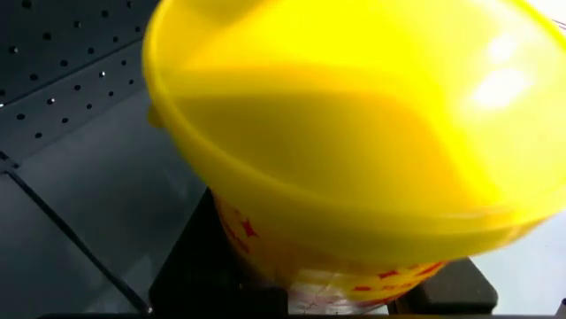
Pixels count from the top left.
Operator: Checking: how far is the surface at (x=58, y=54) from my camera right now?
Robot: about 9.8 in
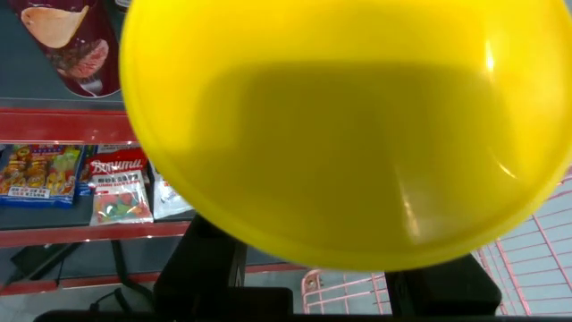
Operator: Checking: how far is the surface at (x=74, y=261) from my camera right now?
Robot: about 37.3 in
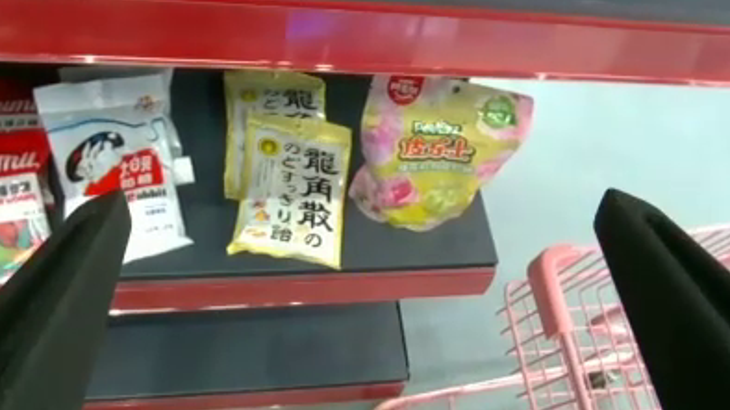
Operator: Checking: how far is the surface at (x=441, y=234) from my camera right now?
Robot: about 30.5 in
